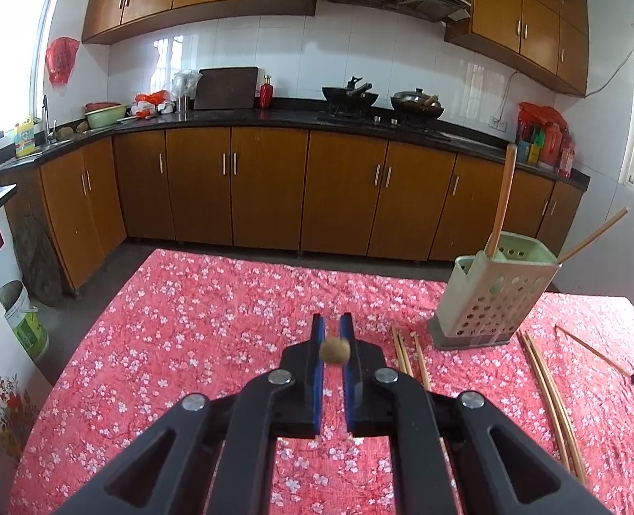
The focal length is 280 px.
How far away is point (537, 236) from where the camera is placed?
1451 mm

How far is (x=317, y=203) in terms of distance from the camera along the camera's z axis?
140.8 cm

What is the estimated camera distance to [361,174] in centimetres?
131.4

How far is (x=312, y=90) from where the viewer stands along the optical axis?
1.569m

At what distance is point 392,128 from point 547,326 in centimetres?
120.0

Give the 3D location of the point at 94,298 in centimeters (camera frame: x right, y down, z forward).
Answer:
(-115.3, 21.4, 108.9)

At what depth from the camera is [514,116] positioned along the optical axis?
1536mm

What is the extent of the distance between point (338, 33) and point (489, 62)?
110.6cm

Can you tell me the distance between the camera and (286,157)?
50.10 inches

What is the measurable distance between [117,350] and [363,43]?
6.341 ft

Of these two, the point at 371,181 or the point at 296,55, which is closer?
the point at 371,181

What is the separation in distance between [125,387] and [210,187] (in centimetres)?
128.5

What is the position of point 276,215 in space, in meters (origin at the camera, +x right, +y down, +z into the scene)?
(-0.214, -0.218, 1.444)

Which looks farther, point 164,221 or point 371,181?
point 164,221

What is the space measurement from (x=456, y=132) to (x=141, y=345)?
2.077 m

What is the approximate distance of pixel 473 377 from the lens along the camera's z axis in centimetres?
27.5

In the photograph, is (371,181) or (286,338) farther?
(371,181)

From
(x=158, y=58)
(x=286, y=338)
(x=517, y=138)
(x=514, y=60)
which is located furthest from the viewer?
(x=517, y=138)

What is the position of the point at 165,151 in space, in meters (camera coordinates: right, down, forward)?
(-0.798, -0.550, 1.235)

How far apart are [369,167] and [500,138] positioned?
127.5 cm

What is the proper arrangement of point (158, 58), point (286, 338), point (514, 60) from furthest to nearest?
1. point (158, 58)
2. point (514, 60)
3. point (286, 338)

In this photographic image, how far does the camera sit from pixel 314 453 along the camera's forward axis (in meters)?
0.201

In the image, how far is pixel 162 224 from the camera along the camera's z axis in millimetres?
1467
